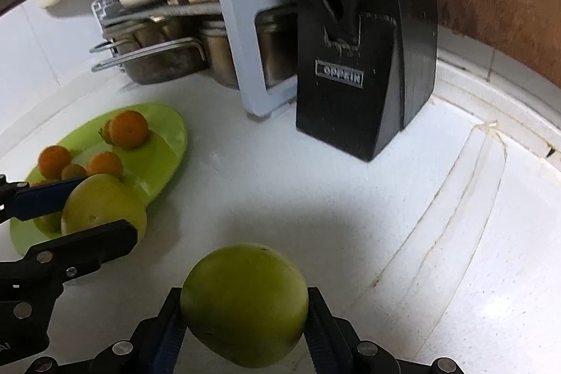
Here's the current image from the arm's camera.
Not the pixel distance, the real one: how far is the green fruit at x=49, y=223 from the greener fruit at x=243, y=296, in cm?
In the real scene, the green fruit at x=49, y=223 and the greener fruit at x=243, y=296 are separated by 21.6 cm, point to point.

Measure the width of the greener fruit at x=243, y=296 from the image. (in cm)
The estimated width of the greener fruit at x=243, y=296 is 4.6 cm.

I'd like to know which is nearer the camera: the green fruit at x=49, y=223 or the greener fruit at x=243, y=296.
Between the green fruit at x=49, y=223 and the greener fruit at x=243, y=296, the one closer to the camera is the greener fruit.

